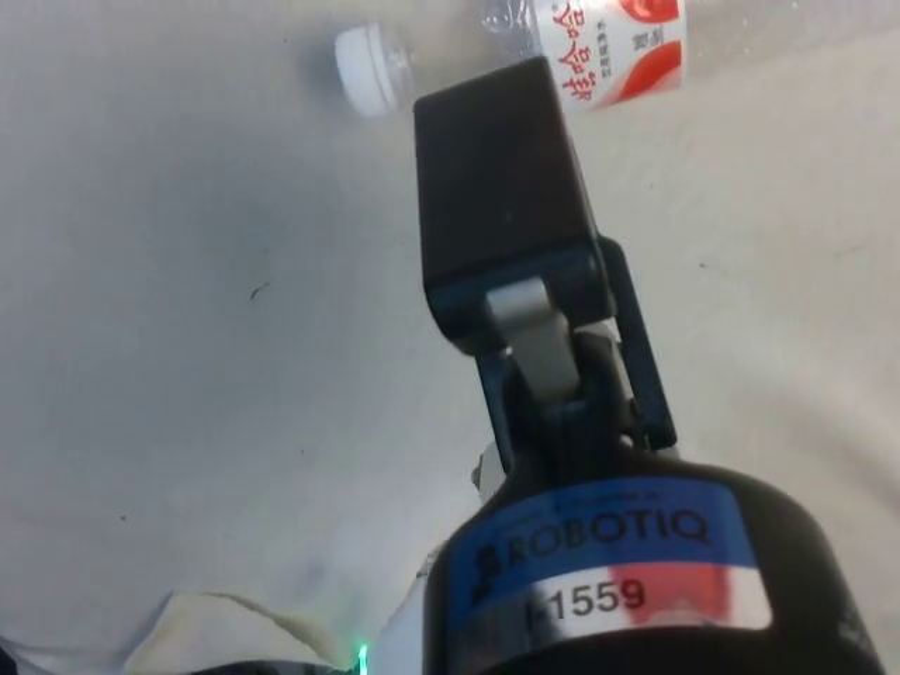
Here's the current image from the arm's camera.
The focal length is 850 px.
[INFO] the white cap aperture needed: 18 mm
